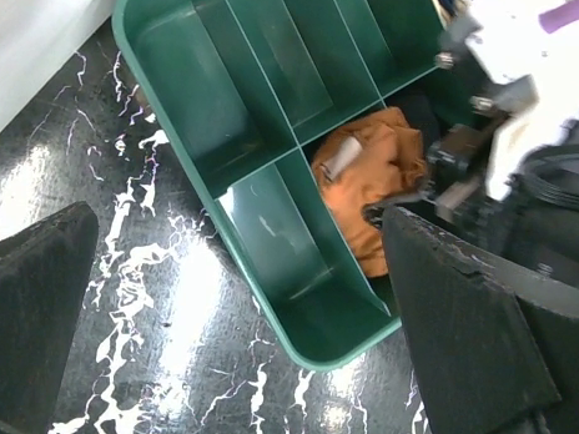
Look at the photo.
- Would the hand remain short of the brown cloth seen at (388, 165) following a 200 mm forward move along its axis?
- no
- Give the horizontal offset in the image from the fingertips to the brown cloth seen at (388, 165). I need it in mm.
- 88 mm right
